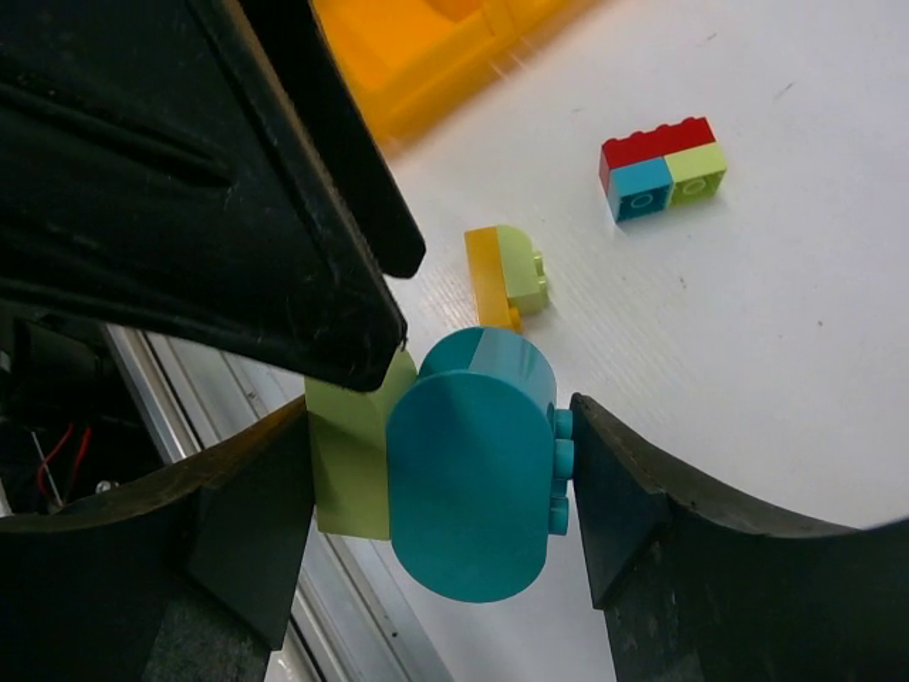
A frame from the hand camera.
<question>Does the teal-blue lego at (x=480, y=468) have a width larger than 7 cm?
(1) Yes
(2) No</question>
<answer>2</answer>
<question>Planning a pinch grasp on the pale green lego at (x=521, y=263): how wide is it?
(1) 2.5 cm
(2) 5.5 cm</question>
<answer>1</answer>
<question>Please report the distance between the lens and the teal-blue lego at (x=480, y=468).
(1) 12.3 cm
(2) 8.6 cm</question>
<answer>1</answer>
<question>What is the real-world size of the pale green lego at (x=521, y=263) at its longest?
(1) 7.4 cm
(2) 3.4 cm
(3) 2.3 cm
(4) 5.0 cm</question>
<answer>4</answer>
